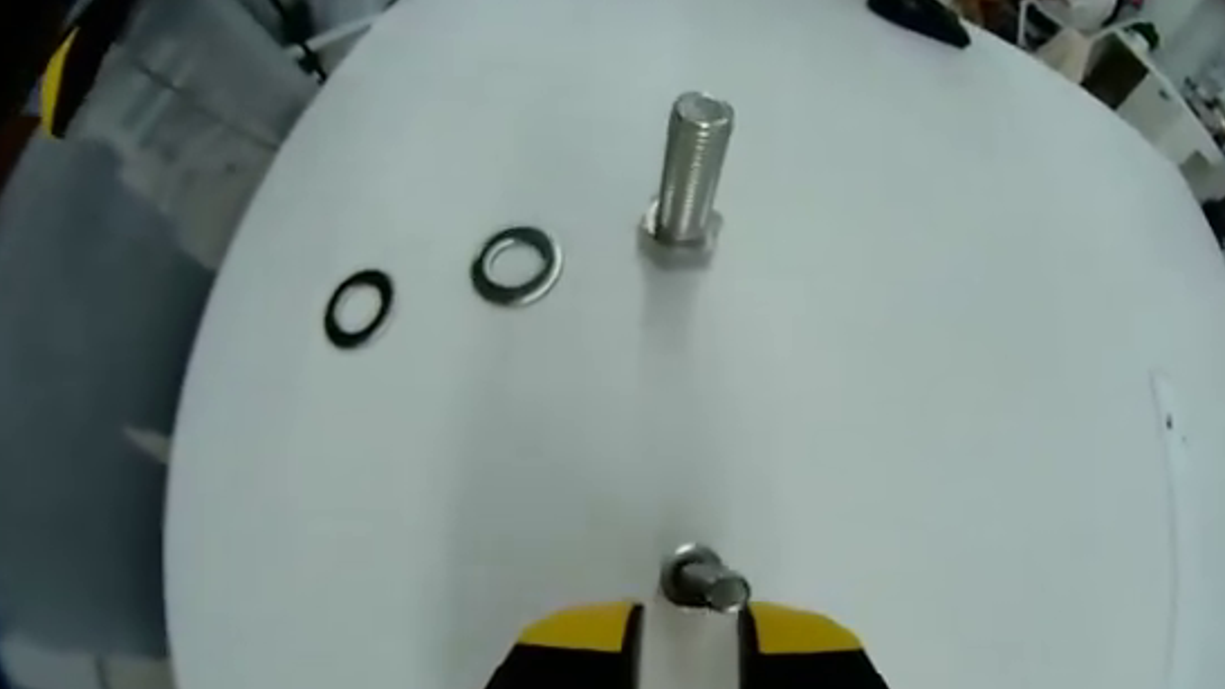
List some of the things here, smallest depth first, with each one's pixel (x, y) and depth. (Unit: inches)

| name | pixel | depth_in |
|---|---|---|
| black rubber ring | [344, 340] | 6.0 |
| silver metal bolt | [680, 227] | 6.4 |
| black rubber ring | [537, 239] | 6.8 |

